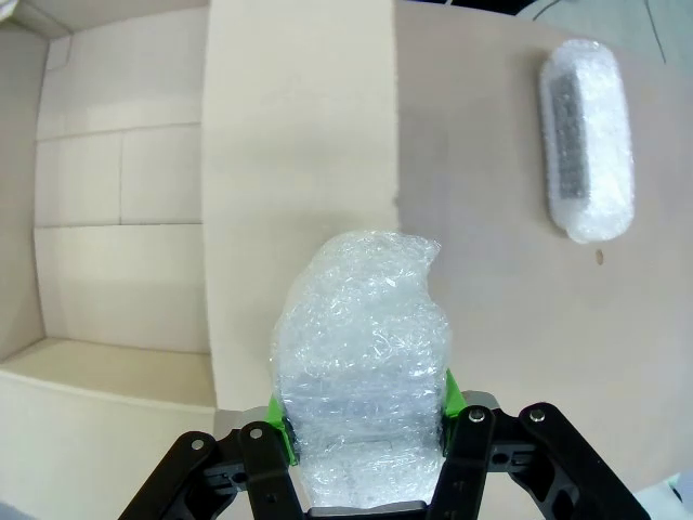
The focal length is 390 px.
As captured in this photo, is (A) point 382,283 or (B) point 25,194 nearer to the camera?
(A) point 382,283

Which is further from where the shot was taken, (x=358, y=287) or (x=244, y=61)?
(x=244, y=61)

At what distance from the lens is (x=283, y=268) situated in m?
0.23

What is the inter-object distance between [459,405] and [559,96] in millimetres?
300

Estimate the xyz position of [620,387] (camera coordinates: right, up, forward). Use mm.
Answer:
(331, -147, 372)

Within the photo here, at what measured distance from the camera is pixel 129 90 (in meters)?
0.32

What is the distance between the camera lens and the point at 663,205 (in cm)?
34.0

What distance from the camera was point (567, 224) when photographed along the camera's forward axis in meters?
0.31

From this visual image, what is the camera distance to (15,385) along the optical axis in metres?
0.26

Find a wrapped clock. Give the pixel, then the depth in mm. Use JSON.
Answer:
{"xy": [364, 337], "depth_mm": 107}

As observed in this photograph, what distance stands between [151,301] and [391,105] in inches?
11.08

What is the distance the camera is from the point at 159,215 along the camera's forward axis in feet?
1.10

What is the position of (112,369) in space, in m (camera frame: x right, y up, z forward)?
(-0.211, -0.095, 0.302)

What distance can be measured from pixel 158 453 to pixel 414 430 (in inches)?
9.15

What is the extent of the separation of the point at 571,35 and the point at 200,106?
1.253 feet

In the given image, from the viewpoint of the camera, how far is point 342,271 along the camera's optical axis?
0.12 m

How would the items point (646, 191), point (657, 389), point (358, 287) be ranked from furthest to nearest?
point (657, 389), point (646, 191), point (358, 287)

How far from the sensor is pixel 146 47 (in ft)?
1.02
